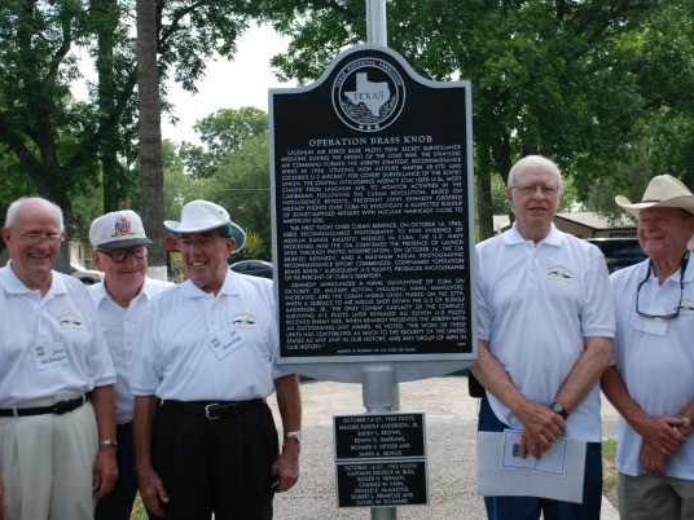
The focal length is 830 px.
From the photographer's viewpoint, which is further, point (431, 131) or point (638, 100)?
point (638, 100)

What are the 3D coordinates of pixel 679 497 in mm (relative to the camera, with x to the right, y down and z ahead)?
(1515, 1083, 3759)

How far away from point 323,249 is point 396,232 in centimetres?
33

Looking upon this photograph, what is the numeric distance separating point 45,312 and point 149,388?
1.93 ft

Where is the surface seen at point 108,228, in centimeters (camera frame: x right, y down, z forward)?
(-131, -17, 454)

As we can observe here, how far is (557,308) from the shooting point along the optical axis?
3624 mm

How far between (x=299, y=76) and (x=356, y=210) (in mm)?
20288

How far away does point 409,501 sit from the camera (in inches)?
144

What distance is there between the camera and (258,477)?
3713 mm

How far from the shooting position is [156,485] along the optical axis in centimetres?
371

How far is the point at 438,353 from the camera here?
11.9 ft

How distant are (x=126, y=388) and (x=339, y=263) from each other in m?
1.44

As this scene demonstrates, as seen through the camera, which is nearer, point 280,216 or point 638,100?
point 280,216

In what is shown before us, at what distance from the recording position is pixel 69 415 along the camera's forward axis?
3.75 metres

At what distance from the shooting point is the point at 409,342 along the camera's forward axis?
364cm

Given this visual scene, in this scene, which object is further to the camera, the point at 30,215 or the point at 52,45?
the point at 52,45

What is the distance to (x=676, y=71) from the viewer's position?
1975cm

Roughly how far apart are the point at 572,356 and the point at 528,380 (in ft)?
0.72

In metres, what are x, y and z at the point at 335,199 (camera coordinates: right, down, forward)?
(-0.05, -0.27, 3.64)

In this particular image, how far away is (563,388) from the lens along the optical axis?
3.56 m

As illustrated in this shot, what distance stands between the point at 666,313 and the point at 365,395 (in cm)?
139
